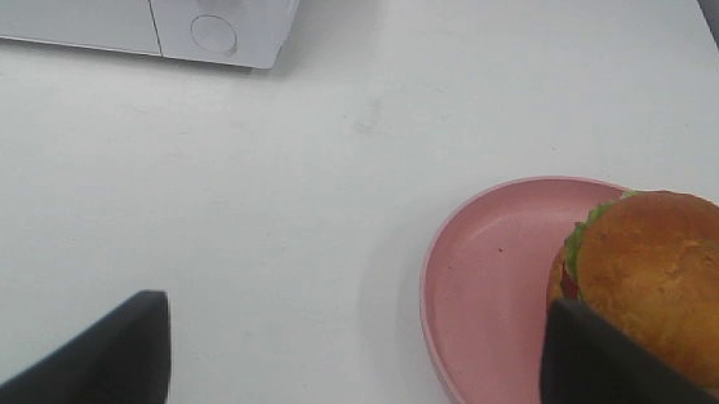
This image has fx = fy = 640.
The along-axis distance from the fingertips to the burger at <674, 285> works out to 0.157 m.
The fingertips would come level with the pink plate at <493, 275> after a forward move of 0.253 m.
